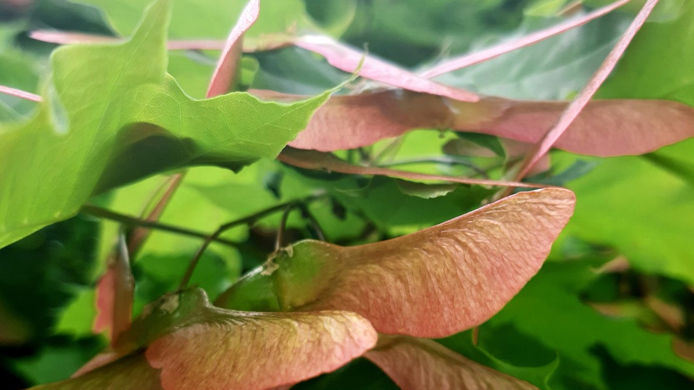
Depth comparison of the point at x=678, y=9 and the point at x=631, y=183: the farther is the point at x=631, y=183.
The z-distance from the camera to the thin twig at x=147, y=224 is 5 inches.
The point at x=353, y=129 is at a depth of 4 inches.
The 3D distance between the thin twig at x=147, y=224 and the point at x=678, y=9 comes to 3 inches.
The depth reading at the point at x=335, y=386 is 4 inches.
